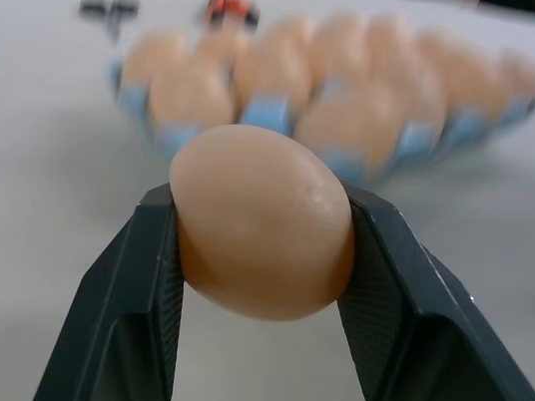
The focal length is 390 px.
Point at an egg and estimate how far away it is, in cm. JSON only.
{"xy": [267, 241], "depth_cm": 7.3}
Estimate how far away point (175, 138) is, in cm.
16.8
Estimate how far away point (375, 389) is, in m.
0.068
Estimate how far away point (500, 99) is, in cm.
19.7
